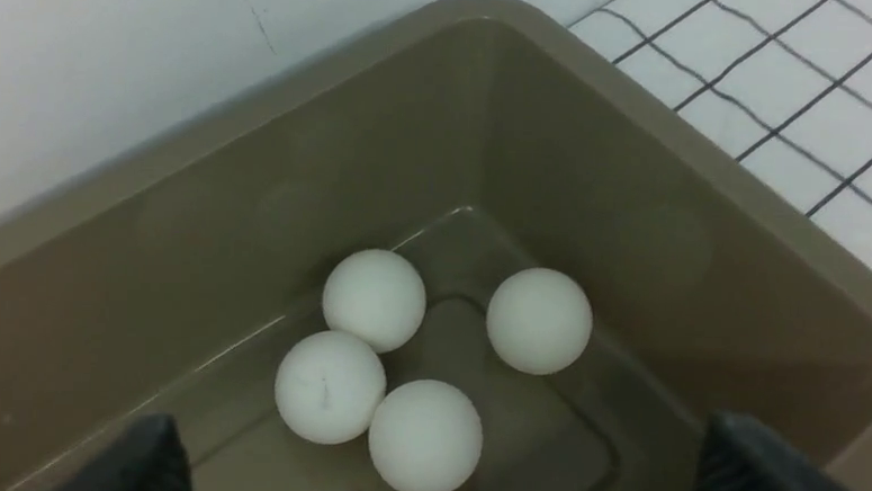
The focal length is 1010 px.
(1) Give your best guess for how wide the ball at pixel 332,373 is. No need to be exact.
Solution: 4 cm.
